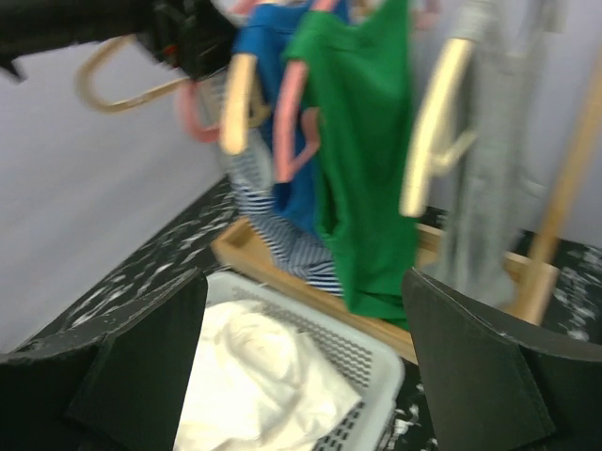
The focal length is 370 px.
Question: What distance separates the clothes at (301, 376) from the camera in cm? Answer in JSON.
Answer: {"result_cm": 48.0}

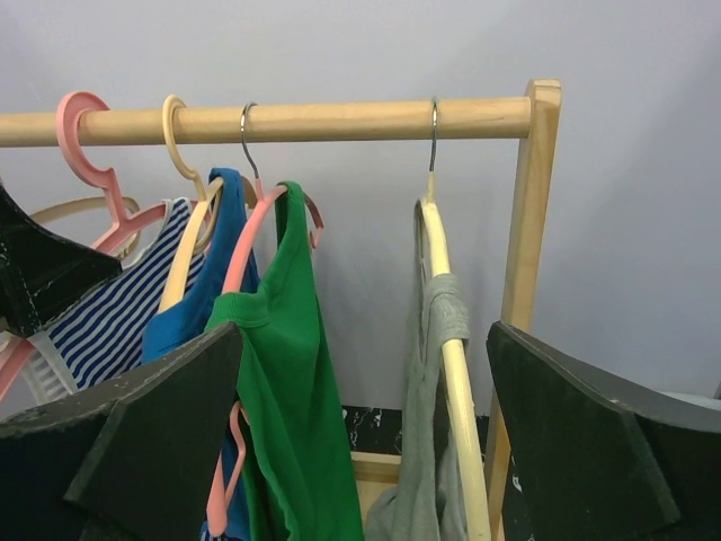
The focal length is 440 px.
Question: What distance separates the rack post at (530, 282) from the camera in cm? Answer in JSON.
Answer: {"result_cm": 34.9}

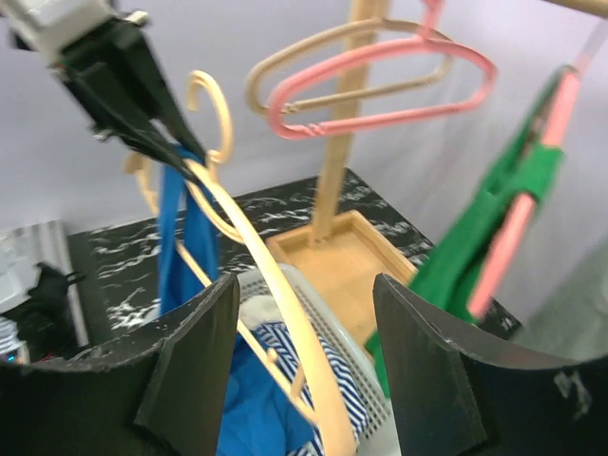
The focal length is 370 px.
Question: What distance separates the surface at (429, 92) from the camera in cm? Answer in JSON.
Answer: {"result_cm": 77.9}

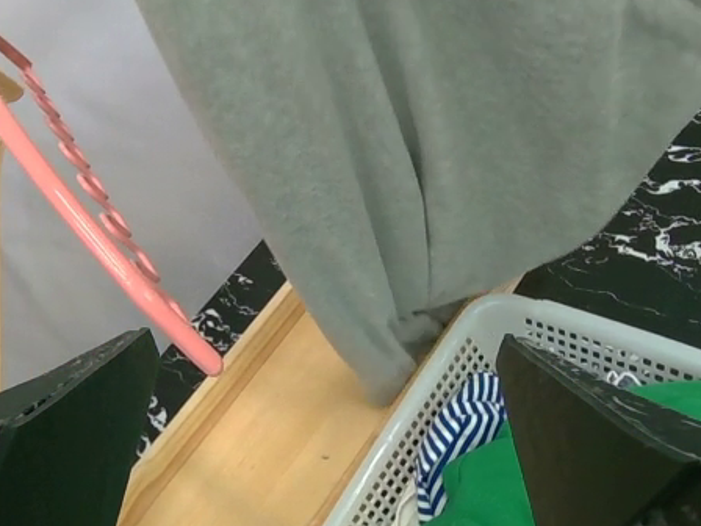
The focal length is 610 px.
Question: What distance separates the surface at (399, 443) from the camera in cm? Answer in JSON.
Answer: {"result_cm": 53.4}

